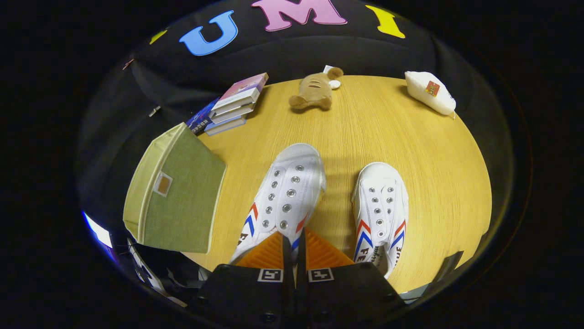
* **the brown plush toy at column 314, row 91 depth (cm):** 35.9
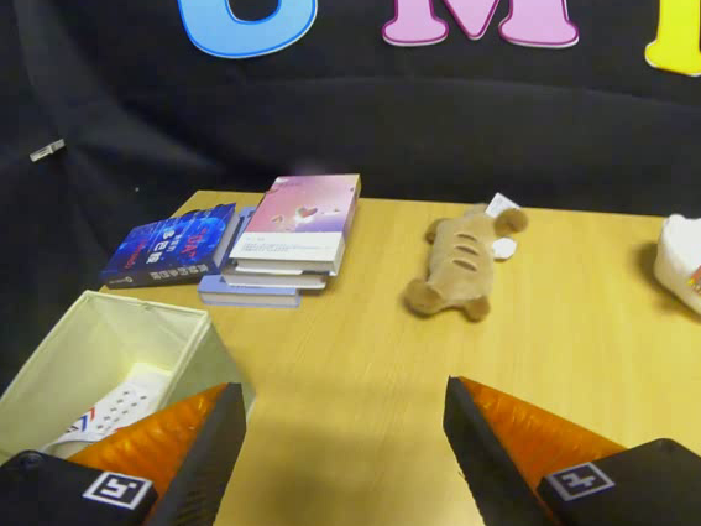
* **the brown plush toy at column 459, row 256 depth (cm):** 55.4
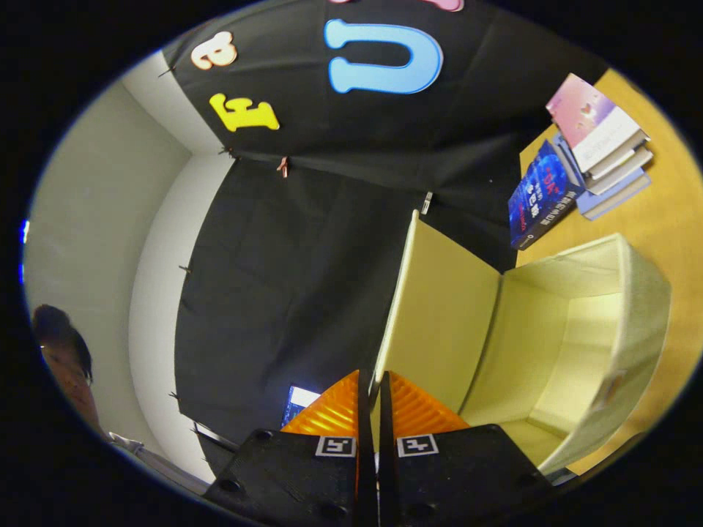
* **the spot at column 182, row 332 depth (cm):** 106.3
